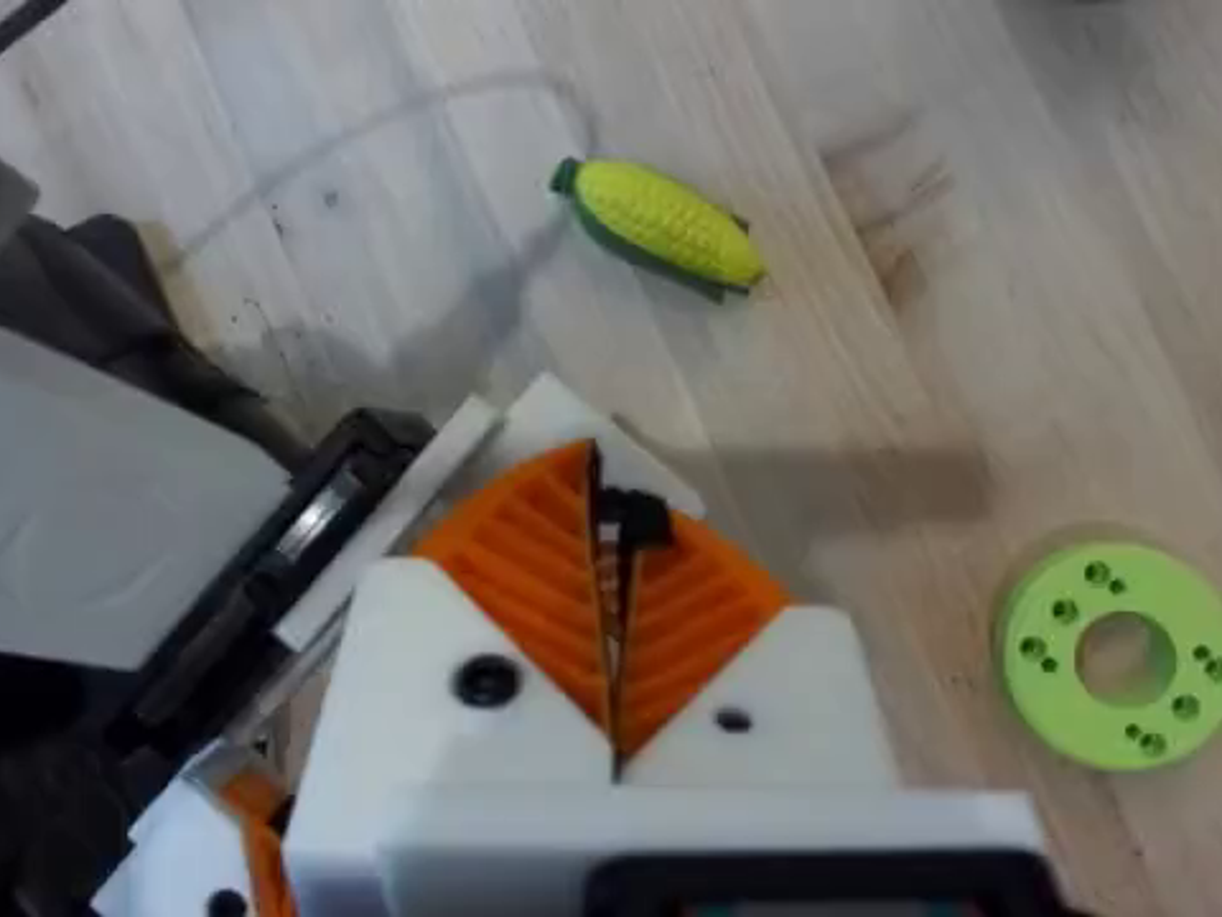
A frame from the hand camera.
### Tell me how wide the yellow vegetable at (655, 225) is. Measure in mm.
35 mm

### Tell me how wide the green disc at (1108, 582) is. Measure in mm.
87 mm

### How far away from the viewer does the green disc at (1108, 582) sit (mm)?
361 mm

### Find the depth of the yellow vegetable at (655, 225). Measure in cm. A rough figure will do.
37 cm

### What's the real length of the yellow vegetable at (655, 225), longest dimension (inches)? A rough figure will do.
4 in

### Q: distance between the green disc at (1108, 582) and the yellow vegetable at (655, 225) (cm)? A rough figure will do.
22 cm

